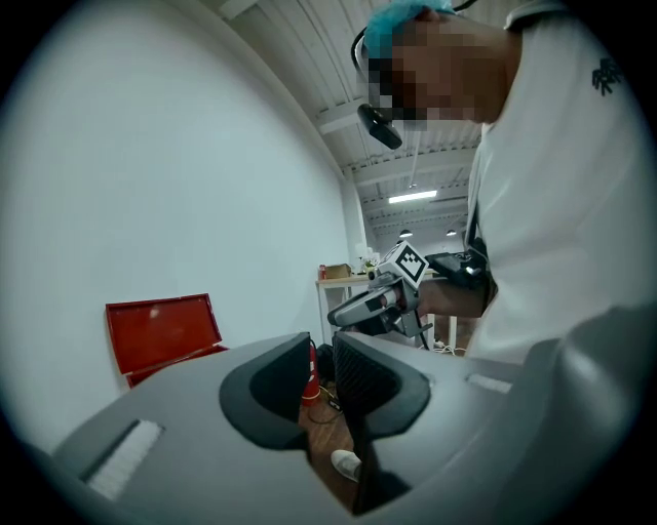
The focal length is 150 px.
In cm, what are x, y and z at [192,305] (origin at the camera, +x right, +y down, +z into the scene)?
(-49.0, 15.9, 44.4)

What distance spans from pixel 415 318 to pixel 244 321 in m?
0.689

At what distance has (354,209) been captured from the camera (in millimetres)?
2190

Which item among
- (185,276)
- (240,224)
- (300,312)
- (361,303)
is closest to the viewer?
(361,303)

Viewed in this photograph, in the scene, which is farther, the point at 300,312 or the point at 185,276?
the point at 300,312

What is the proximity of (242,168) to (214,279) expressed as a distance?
2.048 feet

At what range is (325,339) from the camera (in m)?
1.176

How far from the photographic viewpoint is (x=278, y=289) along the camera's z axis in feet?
2.844

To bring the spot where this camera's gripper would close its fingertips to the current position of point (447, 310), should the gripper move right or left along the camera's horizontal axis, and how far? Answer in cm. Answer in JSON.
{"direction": "right", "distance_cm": 24.2}

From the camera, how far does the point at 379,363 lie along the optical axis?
0.061m

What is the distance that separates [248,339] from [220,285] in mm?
287

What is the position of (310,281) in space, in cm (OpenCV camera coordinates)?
(-13.3, 15.4, 116.4)

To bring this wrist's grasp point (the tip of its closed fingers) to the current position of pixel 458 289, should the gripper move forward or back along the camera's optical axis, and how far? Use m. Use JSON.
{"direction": "forward", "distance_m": 0.148}

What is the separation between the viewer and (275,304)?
826 mm

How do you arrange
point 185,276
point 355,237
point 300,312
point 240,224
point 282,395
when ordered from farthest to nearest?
1. point 355,237
2. point 300,312
3. point 240,224
4. point 185,276
5. point 282,395

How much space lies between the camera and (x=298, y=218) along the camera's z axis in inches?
44.92

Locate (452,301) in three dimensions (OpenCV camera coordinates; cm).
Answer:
(25.4, 8.4, 26.3)

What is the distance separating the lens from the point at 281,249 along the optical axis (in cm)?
94.4

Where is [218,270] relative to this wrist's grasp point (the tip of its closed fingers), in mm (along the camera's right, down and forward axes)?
(-470, -16, 463)

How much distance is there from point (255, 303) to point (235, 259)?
0.754 ft

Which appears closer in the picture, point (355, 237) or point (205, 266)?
point (205, 266)

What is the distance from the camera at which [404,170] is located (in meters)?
2.260

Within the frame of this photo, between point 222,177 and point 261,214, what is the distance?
0.943 ft

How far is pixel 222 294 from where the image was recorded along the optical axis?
57.2cm

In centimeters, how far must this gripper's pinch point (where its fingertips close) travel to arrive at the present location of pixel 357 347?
3.3

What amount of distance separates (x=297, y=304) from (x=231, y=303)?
45.3cm

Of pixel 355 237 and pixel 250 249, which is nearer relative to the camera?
pixel 250 249
